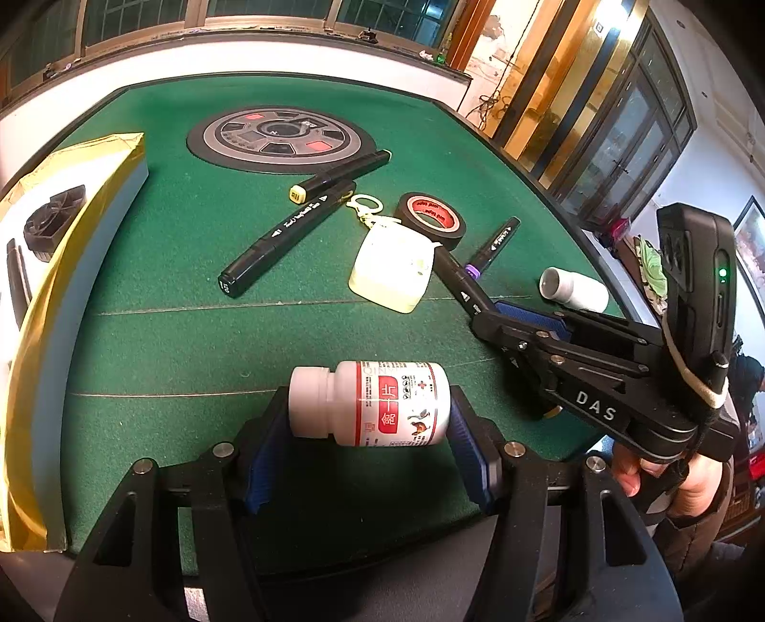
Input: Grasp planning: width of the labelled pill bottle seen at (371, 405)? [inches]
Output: 1.3 in
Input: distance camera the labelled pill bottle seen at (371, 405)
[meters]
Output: 0.097 m
